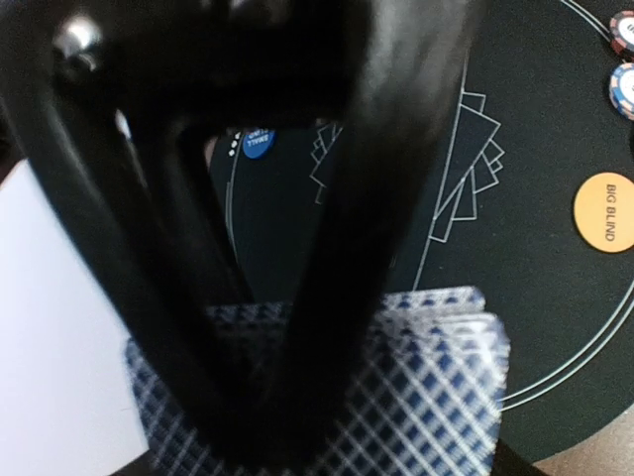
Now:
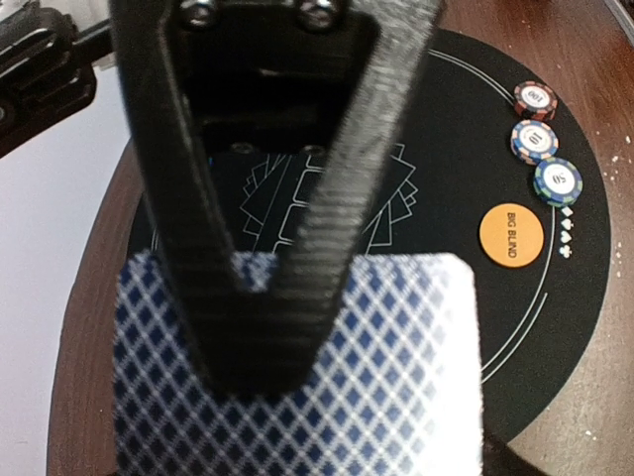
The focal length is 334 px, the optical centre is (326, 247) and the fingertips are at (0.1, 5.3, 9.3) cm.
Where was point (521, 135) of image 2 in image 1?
[622, 83]
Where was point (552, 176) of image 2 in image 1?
out of view
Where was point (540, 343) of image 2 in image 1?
[629, 342]
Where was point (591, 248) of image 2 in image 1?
out of view
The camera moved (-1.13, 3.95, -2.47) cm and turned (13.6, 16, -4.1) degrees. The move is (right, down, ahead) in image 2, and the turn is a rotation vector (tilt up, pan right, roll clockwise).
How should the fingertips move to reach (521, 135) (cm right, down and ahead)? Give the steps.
Same point in image 1: (622, 83)
Lens distortion: too large to triangulate
Depth ≈ 23.0 cm
Right of the camera ≈ 15.9 cm
Down from the camera ≈ -9.2 cm
Offset = (right, down, depth) - fingertips = (15.9, -9.2, 23.0) - (0.1, 5.3, 9.3) = (15.8, -14.5, 13.7) cm
Between the fingers? no
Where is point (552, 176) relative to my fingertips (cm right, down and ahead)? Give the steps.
Same point in image 1: out of view, so can't triangulate
Depth ≈ 21.0 cm
Right of the camera ≈ 17.2 cm
Down from the camera ≈ -5.4 cm
Offset = (right, down, depth) - fingertips = (17.2, -5.4, 21.0) - (0.1, 5.3, 9.3) = (17.1, -10.7, 11.7) cm
Between the fingers? no
